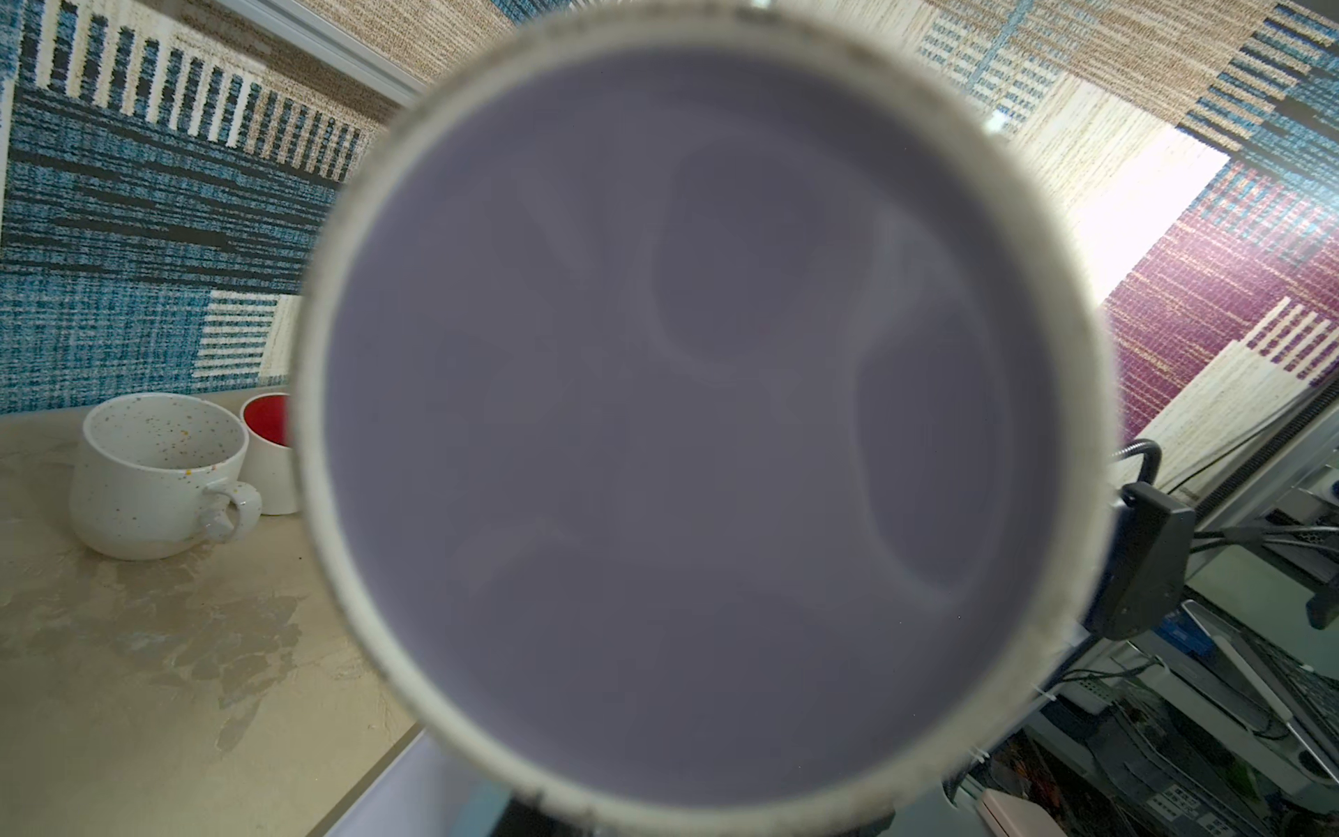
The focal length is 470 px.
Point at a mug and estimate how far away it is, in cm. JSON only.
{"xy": [155, 486], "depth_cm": 32.9}
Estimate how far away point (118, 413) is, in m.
0.351
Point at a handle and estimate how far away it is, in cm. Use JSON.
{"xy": [244, 498], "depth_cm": 35.3}
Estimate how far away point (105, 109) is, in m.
0.367
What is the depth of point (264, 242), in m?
0.519
